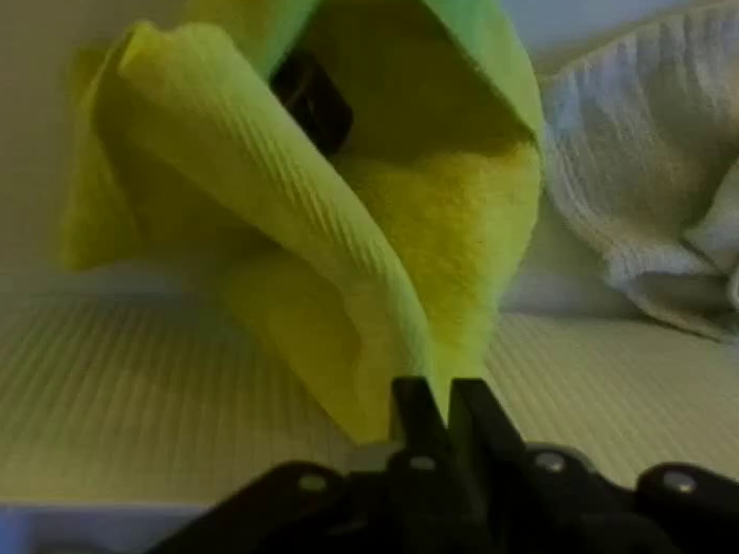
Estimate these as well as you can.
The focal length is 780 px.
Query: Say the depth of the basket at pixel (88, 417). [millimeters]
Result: Estimated at 264 mm.
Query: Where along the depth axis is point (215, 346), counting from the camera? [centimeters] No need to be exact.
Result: It's about 32 cm away.
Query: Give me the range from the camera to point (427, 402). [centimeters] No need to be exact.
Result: 15 cm.
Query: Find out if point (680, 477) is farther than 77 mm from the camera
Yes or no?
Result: yes
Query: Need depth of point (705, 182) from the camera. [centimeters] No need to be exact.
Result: 37 cm, roughly.
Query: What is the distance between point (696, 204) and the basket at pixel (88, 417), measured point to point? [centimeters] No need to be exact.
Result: roughly 28 cm
